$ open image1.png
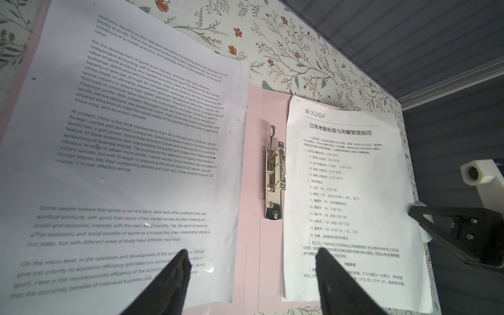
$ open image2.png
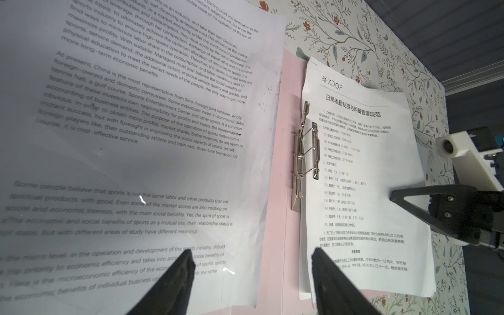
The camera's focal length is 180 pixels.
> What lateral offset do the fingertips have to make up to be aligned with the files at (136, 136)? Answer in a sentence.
Lining my fingers up with the files at (136, 136) takes a sideways move of 90 millimetres left.
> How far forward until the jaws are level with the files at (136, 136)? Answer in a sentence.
The fingertips would come level with the files at (136, 136) after a forward move of 73 millimetres.
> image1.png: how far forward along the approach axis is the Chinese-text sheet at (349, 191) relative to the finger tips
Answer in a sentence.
Along where the gripper points, the separation between its tips and the Chinese-text sheet at (349, 191) is 192 millimetres.
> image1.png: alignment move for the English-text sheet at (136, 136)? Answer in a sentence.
The in-plane displacement between the gripper axis and the English-text sheet at (136, 136) amounts to 122 millimetres left and 21 millimetres up.
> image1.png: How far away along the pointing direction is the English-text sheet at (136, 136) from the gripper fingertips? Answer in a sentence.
The approach depth from the fingertips to the English-text sheet at (136, 136) is about 120 millimetres.
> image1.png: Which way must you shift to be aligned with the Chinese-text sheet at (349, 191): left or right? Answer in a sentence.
The side of the gripper that the Chinese-text sheet at (349, 191) is on is the right.
